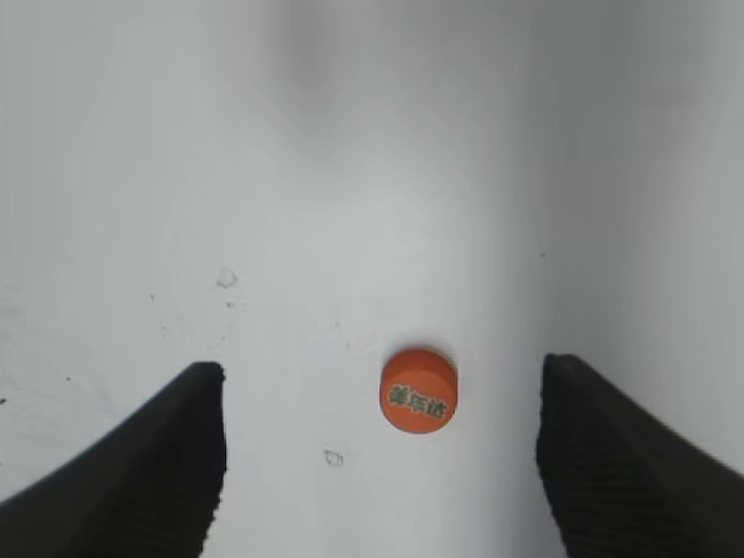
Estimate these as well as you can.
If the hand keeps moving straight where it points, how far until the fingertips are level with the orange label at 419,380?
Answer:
Approximately 8.7 cm.
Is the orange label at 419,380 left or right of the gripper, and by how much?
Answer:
Right by 1.4 cm.
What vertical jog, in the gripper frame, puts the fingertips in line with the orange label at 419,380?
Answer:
Down by 5.2 cm.
